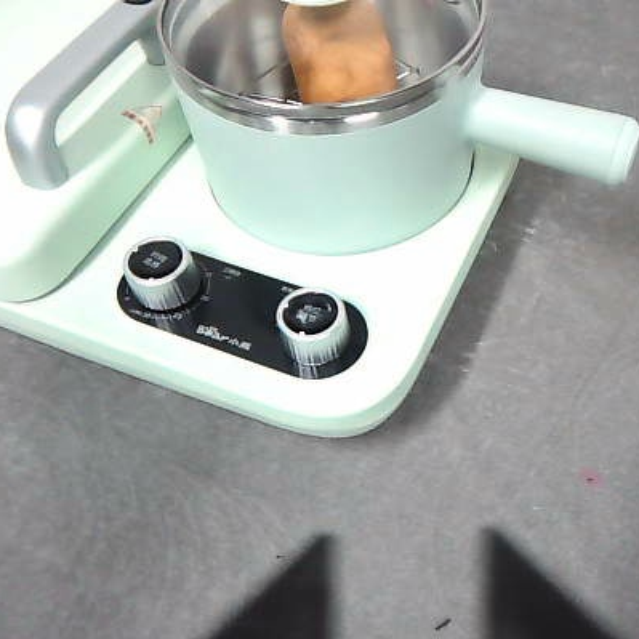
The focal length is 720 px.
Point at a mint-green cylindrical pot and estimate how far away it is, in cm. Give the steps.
Position in the image: (348, 176)
Edge pixels: (191, 127), (638, 127)
Apparent size = 638 - 191 = 447 px
Actual size ~ 21.2 cm
Distance = focal length * actual size / apparent size = 720 * 21.2 / 447 = 34.1 cm
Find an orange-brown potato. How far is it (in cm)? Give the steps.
Position in the image: (337, 44)
Edge pixels: (288, 55), (390, 47)
Apparent size = sqrt((390 - 288)**2 + (55 - 47)**2) = 102 px
Actual size ~ 5.3 cm
Distance = focal length * actual size / apparent size = 720 * 5.3 / 102 = 37.4 cm
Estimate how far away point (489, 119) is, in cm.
35.1
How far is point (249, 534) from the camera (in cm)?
35.8
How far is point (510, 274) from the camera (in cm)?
44.4
